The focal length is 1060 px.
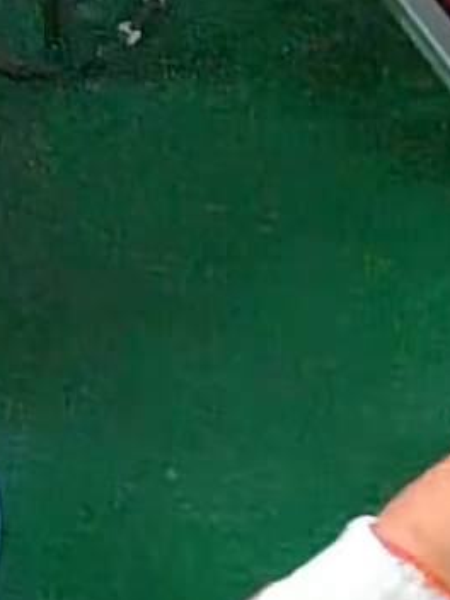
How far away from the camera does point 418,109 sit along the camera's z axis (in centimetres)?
132.0

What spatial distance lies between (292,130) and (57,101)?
14.19 inches

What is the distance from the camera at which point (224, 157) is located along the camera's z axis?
1.394 m

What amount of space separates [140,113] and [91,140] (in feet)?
0.502

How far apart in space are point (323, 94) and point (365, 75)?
0.200 ft

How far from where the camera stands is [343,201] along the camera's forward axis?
1.407 metres

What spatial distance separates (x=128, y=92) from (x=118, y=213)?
169 mm

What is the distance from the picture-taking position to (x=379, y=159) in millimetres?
1361

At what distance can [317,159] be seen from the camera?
1.381 metres

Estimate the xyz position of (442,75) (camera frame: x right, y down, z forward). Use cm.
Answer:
(26.6, -27.4, 129.3)

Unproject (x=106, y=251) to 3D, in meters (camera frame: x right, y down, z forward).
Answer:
(-0.168, -0.069, 1.509)

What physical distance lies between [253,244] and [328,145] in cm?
18.2

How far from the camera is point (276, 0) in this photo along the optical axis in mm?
1339

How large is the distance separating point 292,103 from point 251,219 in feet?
0.586

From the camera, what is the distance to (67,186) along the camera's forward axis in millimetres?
1603

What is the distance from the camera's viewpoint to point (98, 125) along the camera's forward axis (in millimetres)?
1523

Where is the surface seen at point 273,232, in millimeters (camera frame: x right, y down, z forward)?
(66, -92, 1451)

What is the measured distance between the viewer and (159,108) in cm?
140.6
